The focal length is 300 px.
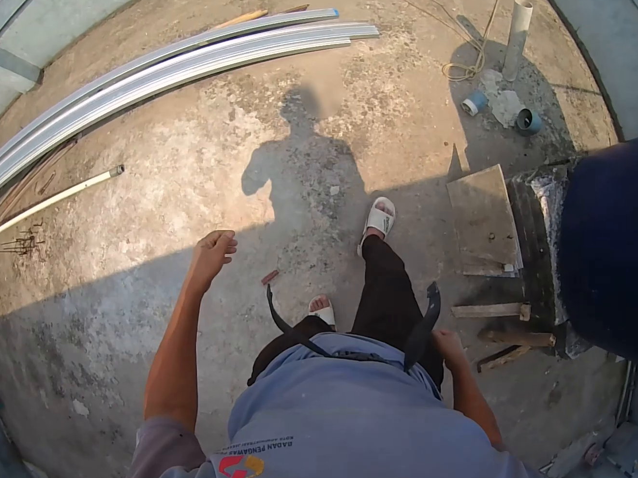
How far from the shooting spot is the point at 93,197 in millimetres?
1346

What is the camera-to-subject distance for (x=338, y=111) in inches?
51.86

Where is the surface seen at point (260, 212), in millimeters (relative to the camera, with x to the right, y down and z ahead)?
(-260, -117, 1312)

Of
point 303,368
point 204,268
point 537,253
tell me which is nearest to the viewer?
point 303,368

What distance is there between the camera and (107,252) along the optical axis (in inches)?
52.49

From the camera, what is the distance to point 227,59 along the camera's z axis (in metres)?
1.26

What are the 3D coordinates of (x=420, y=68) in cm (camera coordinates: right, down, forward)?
(52.0, -89.7, 130.3)

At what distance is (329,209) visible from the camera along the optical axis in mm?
1326

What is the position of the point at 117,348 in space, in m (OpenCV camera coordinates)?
(-1.169, 0.613, 1.337)

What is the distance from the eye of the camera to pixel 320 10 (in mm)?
1350

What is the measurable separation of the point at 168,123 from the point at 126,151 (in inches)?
12.07

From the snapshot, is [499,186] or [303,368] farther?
[499,186]

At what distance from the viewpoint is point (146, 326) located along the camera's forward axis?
1.32m

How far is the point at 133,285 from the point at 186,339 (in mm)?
1159

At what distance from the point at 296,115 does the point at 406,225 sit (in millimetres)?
724

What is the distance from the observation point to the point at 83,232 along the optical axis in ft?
4.45

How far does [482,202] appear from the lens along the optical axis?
107.5 cm

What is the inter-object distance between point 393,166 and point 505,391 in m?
1.34

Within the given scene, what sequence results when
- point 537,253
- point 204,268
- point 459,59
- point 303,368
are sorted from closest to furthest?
point 303,368 → point 204,268 → point 537,253 → point 459,59

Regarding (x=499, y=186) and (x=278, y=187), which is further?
(x=278, y=187)

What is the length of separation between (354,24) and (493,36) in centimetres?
86.5

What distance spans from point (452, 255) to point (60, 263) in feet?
7.42

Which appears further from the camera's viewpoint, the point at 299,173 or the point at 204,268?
the point at 299,173
